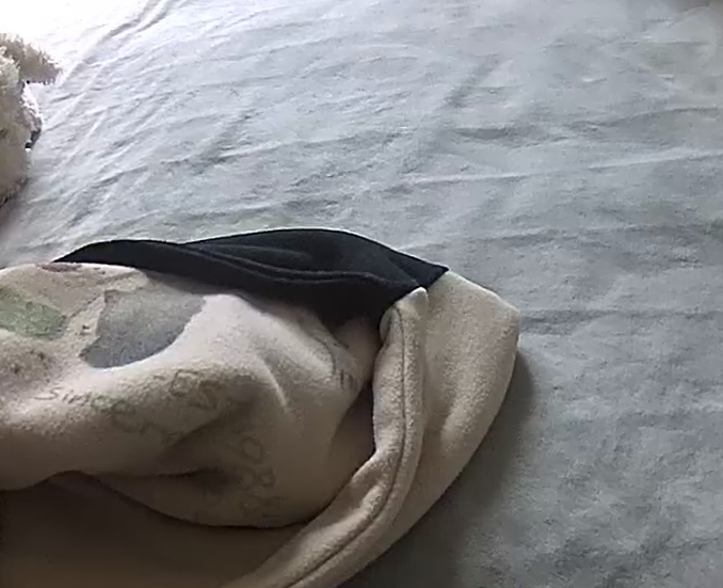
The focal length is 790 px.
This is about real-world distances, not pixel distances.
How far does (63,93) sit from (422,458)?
1.651 ft

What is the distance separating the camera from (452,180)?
16.16 inches

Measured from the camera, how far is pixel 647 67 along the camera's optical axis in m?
0.51

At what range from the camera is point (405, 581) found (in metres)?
0.23

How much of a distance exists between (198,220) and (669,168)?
0.25 metres

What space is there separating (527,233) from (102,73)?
0.42m

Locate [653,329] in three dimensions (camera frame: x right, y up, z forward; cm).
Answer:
(11.7, -1.2, 30.6)

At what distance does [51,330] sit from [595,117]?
35.1 centimetres

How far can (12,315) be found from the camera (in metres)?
0.21

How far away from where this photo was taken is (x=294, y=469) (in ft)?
0.70

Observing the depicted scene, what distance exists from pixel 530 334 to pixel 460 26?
0.37 m

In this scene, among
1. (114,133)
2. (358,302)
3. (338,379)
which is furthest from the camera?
(114,133)

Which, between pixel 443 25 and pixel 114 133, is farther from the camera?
pixel 443 25

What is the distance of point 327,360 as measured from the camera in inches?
9.37

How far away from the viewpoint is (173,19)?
714 mm

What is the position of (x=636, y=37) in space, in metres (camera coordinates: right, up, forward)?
(0.198, 0.200, 0.555)

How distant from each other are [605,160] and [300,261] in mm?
210

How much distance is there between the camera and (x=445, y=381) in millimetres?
260

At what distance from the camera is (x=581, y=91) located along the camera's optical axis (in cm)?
48.4

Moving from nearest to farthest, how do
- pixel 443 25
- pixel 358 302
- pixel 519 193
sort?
pixel 358 302, pixel 519 193, pixel 443 25

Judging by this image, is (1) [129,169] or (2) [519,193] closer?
(2) [519,193]

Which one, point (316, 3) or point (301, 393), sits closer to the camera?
point (301, 393)

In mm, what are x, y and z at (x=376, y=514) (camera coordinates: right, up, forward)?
(4, -59, 209)
